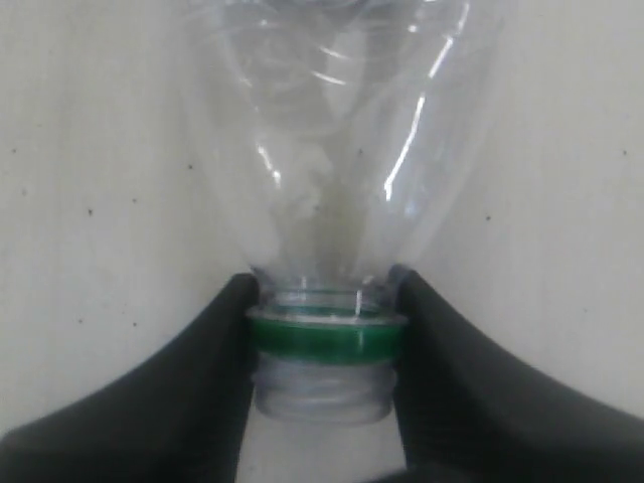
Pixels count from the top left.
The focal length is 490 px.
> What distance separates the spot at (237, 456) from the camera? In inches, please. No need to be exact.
4 in
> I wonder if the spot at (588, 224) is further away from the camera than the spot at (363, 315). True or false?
true
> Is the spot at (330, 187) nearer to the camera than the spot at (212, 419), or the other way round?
the spot at (212, 419)
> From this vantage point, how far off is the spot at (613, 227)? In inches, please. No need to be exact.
5 in
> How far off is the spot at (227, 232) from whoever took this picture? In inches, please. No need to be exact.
5 in
